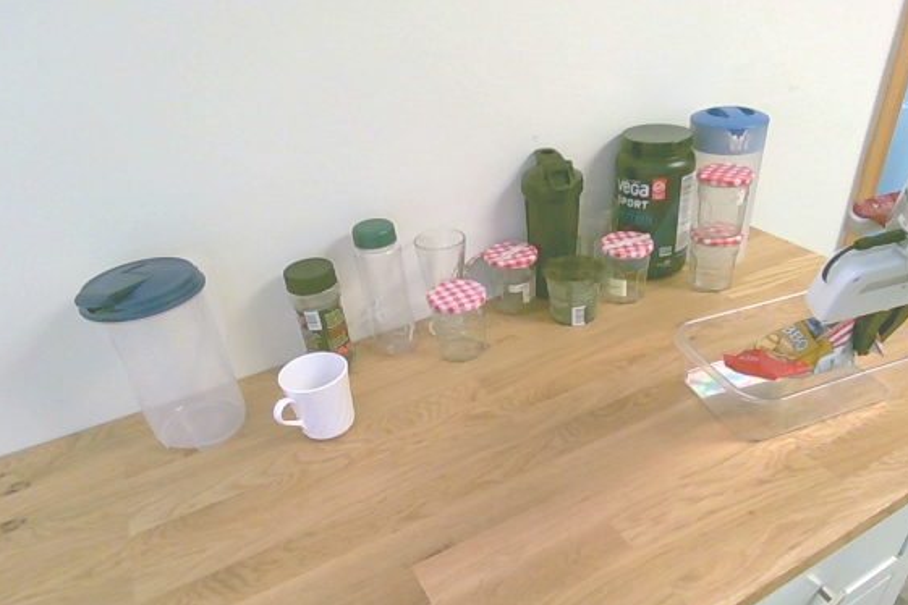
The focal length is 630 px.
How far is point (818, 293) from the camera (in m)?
0.603
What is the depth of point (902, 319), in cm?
65.8
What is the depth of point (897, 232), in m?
0.555
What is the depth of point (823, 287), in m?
0.595
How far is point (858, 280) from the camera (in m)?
0.568
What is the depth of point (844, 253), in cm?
55.7
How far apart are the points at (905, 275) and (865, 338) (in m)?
0.119
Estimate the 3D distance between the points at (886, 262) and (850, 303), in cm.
4.8
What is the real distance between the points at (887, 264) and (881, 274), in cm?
1.0
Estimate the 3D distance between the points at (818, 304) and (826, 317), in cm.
1.5
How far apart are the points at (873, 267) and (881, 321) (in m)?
0.116
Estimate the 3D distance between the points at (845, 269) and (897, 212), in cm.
6.3
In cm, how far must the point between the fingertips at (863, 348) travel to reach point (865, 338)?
2.9
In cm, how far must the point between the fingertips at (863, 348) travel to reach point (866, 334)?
3.8
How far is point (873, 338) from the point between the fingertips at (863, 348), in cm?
4.0
